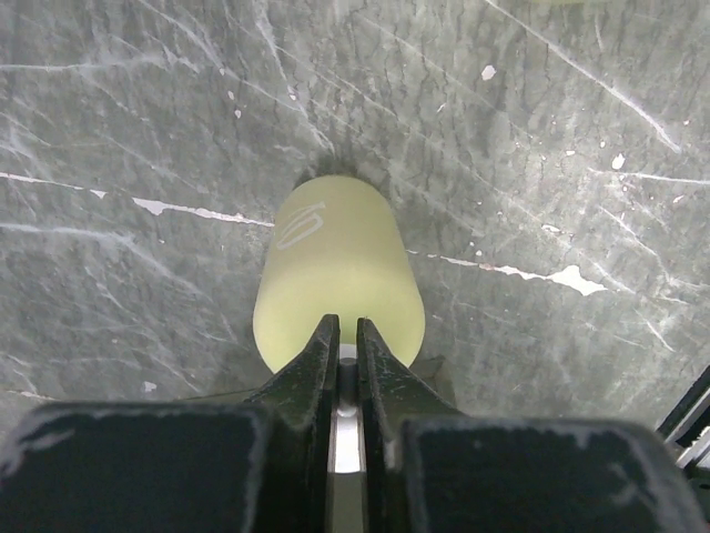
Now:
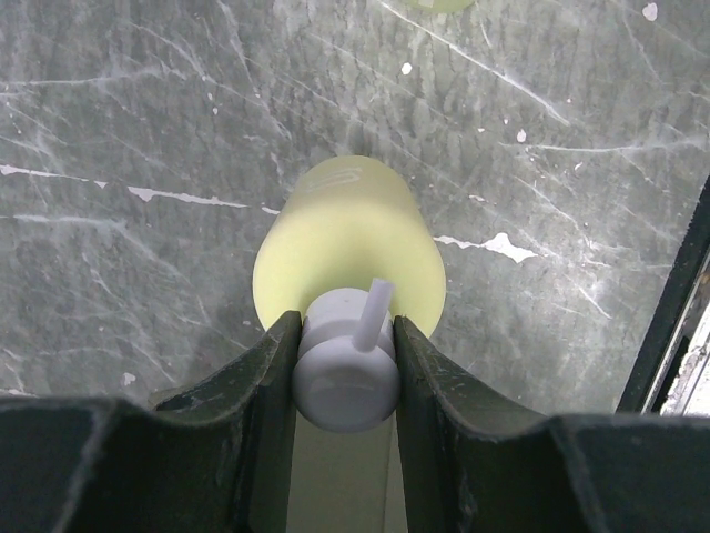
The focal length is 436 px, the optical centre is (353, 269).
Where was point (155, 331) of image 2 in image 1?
[176, 345]
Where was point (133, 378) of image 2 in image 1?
[154, 386]
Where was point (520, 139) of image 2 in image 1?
[616, 165]
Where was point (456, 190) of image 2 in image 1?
[528, 219]
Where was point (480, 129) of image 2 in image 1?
[570, 151]
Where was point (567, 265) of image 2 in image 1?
[639, 300]
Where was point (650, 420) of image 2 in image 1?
on the gripper
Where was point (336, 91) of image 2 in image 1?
[395, 97]
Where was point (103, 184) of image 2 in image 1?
[102, 194]
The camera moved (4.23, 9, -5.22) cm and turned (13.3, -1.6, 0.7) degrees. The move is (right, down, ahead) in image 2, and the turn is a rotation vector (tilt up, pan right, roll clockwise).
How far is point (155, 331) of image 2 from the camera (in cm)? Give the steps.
Same point in image 1: (176, 345)
Lens distortion: small
Corrected for the turn = (176, 345) rotated by (-13.3, 1.6, -0.7) degrees = (180, 457)
Disparity in y = 457 − 331 = 126 px
Pixels from centre = 457 − 269 = 188 px
Depth = (focal length × move down − pixels from centre × move ahead) ÷ disparity = (436 × 9 − 188 × (-5.22)) ÷ 126 = (3924 − (-981.36)) ÷ 126 = 4905.36 ÷ 126 = 38.9 cm
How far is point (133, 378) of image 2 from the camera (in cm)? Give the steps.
Same point in image 1: (154, 386)
Lens distortion: small
Corrected for the turn = (154, 386) rotated by (-13.3, 1.6, -0.7) degrees = (152, 504)
Disparity in y = 504 − 378 = 126 px
Pixels from centre = 504 − 269 = 235 px
Depth = (focal length × move down − pixels from centre × move ahead) ÷ disparity = (436 × 9 − 235 × (-5.22)) ÷ 126 = (3924 − (-1226.7)) ÷ 126 = 5150.7 ÷ 126 = 40.9 cm
